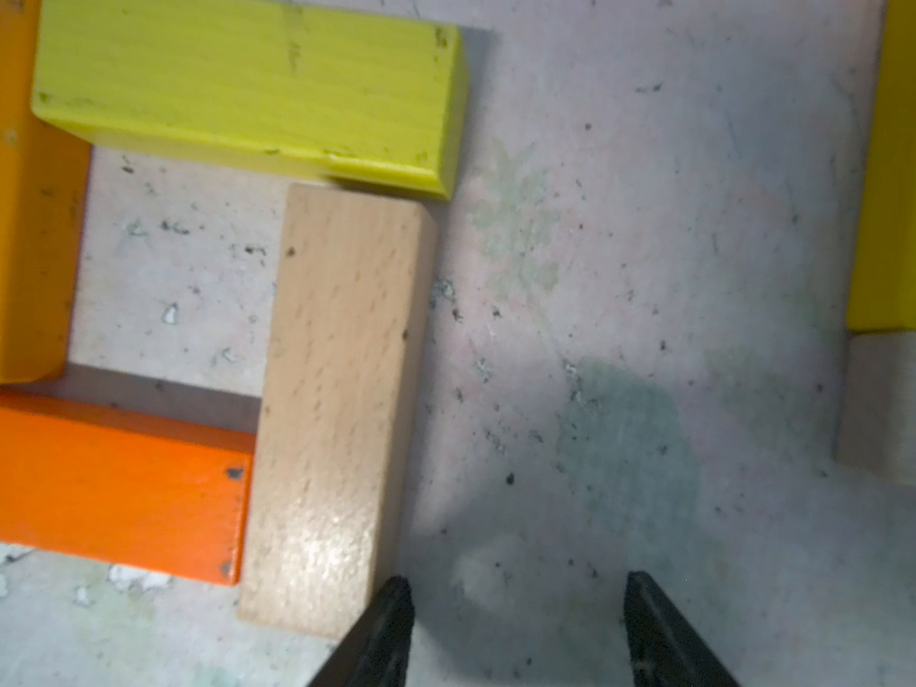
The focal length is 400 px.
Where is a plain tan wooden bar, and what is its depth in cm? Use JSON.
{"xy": [357, 243], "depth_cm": 8.3}
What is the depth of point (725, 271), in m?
0.09
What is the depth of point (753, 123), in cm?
9.0
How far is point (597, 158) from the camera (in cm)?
9.2
